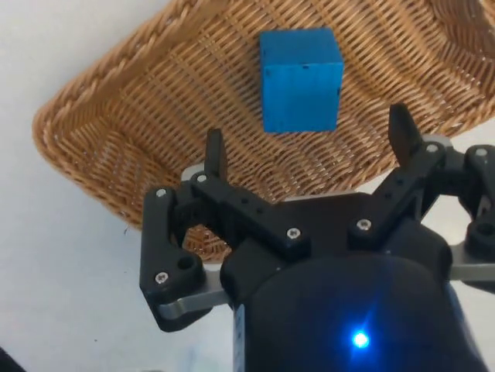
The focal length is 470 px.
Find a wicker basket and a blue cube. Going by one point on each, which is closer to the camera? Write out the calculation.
Wicker basket: pixel (122, 129), depth ≈ 37.8 cm
Blue cube: pixel (302, 60), depth ≈ 29.5 cm
Comparison: 29.5 < 37.8
Closer to the camera: blue cube
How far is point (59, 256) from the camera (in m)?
0.49
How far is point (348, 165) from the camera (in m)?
0.37
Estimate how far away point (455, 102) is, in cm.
33.7
